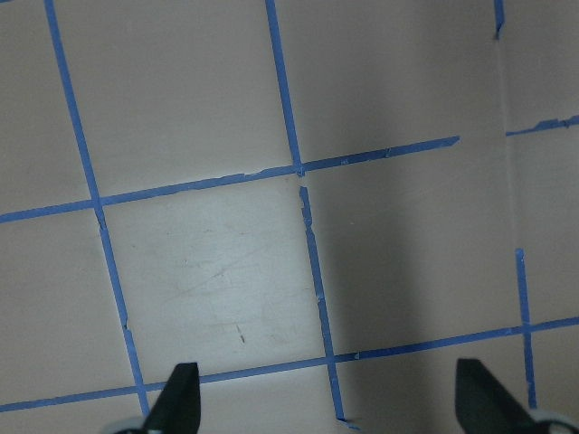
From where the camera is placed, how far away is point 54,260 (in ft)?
1.655

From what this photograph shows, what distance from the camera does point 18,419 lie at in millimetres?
537

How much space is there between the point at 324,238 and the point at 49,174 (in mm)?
330

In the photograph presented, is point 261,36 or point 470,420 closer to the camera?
point 470,420

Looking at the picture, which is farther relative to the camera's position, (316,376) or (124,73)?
(316,376)

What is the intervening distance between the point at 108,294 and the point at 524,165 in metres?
0.515

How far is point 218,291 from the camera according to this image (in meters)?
0.509

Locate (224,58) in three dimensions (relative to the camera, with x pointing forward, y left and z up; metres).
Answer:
(0.467, 0.075, 0.179)

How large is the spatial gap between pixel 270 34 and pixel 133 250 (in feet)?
0.969

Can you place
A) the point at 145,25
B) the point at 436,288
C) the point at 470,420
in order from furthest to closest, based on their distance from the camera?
the point at 436,288 → the point at 145,25 → the point at 470,420

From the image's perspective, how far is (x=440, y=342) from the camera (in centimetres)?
51.6

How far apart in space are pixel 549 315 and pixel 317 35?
43.1 centimetres

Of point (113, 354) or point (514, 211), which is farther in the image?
point (113, 354)

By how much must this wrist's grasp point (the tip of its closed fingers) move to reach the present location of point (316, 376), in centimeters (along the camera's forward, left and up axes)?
(36.4, -1.8, -14.0)

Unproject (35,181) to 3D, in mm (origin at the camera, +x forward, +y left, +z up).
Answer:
(490, 300, 44)

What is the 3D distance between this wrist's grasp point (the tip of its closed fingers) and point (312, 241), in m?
0.340

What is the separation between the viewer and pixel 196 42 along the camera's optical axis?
0.465 m

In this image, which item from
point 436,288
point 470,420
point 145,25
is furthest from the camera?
point 436,288

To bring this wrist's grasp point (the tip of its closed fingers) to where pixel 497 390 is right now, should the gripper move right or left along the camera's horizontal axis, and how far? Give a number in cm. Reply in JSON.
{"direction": "right", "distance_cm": 4.7}

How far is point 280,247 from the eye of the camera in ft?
1.639

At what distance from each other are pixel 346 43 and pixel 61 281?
0.435 metres

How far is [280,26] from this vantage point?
1.514ft

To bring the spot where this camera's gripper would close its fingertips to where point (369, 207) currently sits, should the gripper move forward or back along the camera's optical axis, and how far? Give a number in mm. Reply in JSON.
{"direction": "forward", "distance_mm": 331}

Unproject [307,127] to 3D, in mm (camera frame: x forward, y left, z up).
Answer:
(478, -17, 104)

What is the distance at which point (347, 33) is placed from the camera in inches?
18.19

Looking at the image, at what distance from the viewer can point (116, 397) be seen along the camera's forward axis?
1.742 ft

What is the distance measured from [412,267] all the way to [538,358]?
19.9 cm
